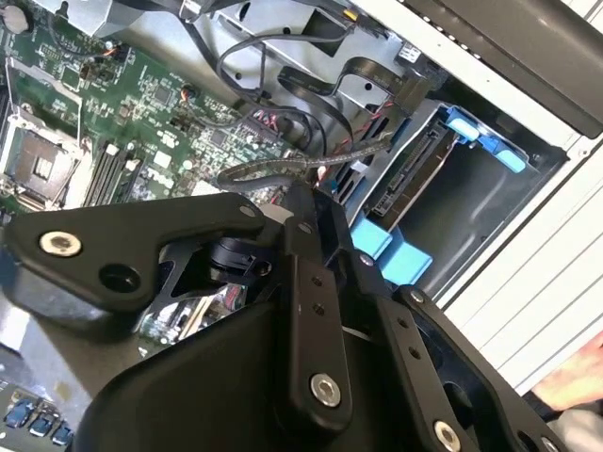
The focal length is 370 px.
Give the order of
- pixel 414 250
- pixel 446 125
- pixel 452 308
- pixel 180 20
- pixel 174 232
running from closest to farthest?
pixel 174 232 < pixel 446 125 < pixel 414 250 < pixel 180 20 < pixel 452 308

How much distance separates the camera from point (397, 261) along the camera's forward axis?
22.7cm

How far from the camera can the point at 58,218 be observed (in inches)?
2.94

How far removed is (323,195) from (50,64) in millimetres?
304

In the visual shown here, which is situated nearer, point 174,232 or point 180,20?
point 174,232

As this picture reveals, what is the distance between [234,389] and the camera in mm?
67

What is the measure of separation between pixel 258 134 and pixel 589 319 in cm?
40.7

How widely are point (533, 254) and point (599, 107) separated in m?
0.244

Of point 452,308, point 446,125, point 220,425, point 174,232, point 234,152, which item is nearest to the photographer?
point 220,425

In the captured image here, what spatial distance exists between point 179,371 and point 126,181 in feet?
1.046

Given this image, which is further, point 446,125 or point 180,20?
point 180,20

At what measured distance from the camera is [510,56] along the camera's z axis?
16.6 centimetres

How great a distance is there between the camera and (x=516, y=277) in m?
0.388

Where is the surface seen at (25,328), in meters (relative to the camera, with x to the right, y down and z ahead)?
(-0.049, 0.018, 0.066)

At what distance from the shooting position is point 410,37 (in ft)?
0.544

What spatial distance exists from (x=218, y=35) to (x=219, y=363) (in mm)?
313

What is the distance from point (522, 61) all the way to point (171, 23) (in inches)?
10.80

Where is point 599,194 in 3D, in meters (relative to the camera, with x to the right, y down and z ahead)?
(0.283, -0.028, 0.348)

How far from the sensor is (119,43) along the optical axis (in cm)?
30.9

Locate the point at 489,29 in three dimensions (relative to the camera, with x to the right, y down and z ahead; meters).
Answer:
(0.083, -0.085, 0.162)

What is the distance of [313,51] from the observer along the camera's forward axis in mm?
235

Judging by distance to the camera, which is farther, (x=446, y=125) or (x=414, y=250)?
(x=414, y=250)

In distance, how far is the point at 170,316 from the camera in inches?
16.29
